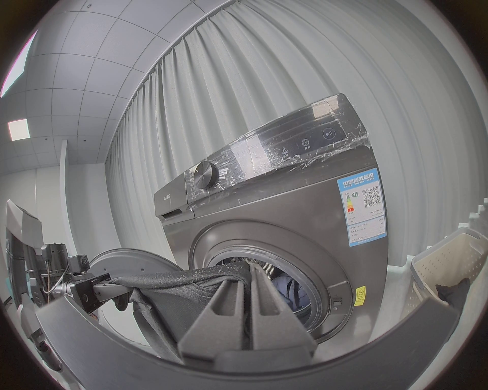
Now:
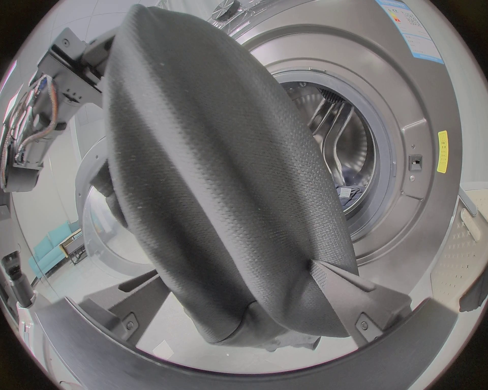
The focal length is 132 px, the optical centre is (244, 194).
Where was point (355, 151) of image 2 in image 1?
hidden
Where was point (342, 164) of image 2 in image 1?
hidden
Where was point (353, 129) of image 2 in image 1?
hidden
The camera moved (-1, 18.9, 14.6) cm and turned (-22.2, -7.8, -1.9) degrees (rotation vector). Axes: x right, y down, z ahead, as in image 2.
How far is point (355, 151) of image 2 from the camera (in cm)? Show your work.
In image 1: hidden, so can't triangulate
Estimated depth ≈ 34.7 cm
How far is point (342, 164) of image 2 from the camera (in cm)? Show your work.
In image 1: hidden, so can't triangulate
Estimated depth ≈ 38.5 cm
